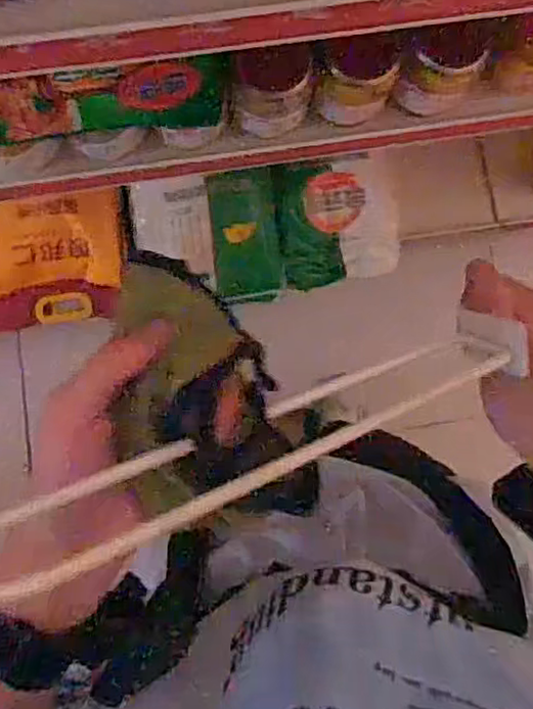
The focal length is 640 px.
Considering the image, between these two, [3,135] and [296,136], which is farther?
[296,136]

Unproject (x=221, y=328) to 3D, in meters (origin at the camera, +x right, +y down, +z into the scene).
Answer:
(-0.019, -0.013, 0.274)

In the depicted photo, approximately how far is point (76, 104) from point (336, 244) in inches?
27.42

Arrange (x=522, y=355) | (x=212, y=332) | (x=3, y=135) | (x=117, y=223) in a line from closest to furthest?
(x=212, y=332) → (x=522, y=355) → (x=3, y=135) → (x=117, y=223)

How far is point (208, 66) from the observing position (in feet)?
1.95

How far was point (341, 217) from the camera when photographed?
47.20 inches

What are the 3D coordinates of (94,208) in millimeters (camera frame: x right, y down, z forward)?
(-318, -274, 1149)

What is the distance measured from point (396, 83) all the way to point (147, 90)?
0.913 feet

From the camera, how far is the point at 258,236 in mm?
1176

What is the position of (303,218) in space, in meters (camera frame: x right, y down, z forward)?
(0.069, -0.264, 1.188)

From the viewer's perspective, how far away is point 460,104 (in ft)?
2.40

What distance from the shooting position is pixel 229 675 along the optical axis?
1.228 ft

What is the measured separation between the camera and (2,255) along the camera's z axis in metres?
1.16

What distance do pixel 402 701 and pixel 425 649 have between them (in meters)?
0.04

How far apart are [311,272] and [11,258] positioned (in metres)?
0.56

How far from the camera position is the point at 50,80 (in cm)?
58.0

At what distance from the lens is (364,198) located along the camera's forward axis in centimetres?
118.6

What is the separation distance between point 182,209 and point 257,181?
0.14 meters

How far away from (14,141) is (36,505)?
1.604ft

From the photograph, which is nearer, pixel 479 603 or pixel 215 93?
pixel 479 603

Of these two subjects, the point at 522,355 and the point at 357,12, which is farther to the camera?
the point at 357,12

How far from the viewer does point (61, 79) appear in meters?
0.58

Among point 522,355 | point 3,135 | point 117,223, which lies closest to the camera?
point 522,355
